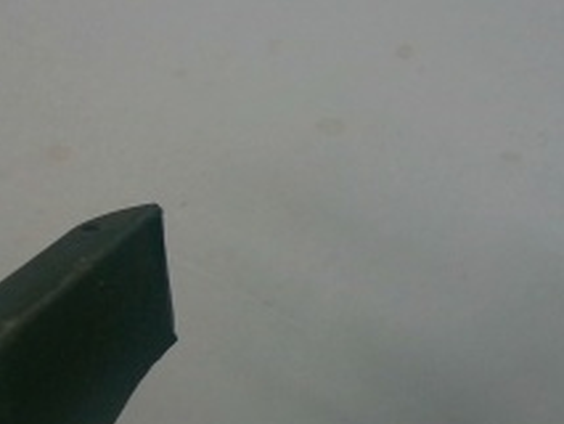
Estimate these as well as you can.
- Depth reading at the point at <432, 139> in meters?
= 0.179
- Please report the distance between the lens and the point at <231, 22>. Measure in meters.
= 0.226
- Next, the distance between the point at <231, 22> and the point at <358, 25>. Measure in meters.
= 0.049
- The point at <477, 266> — depth in meters?
= 0.153
- Find the distance between the point at <358, 25> and the camera. Measure in meters.
= 0.215
- What's the depth to the point at <46, 303> in meters?
= 0.071
